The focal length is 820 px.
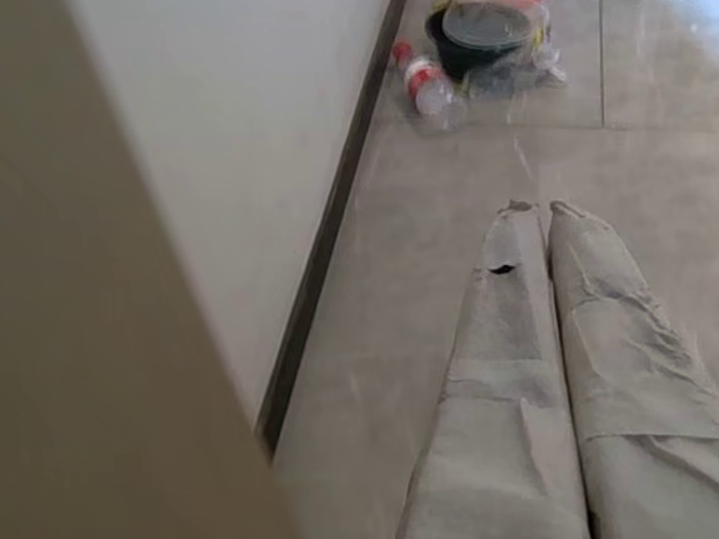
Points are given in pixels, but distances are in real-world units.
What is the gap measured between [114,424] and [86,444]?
16mm

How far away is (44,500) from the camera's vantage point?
0.235m

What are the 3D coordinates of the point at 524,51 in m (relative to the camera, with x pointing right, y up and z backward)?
(0.269, 0.352, -1.305)

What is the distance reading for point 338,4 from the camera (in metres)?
1.113

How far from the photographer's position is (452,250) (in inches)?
42.04

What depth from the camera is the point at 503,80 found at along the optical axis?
132.2 cm

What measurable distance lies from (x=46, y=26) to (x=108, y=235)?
0.063 m

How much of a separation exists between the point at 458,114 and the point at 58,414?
3.511 ft

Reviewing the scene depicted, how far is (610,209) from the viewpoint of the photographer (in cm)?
108.0

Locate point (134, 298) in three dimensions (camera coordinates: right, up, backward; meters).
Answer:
(-0.072, -0.010, -0.281)

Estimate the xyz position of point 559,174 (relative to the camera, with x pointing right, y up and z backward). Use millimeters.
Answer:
(287, 135, -1145)

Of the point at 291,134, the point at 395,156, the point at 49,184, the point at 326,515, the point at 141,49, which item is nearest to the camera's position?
the point at 49,184

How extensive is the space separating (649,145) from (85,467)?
3.518ft

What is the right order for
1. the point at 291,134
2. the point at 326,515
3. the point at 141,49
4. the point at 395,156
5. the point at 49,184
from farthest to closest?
the point at 395,156 → the point at 291,134 → the point at 326,515 → the point at 141,49 → the point at 49,184

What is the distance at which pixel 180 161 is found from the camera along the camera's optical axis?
0.682 m

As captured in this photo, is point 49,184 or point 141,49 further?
point 141,49

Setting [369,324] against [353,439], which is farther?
[369,324]

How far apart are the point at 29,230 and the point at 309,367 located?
75.4 cm

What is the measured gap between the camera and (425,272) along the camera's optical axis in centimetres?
104.8

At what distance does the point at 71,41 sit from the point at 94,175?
3.8 centimetres

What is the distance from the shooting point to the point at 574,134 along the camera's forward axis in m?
1.206

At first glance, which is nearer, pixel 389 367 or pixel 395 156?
pixel 389 367

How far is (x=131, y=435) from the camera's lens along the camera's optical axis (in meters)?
0.278
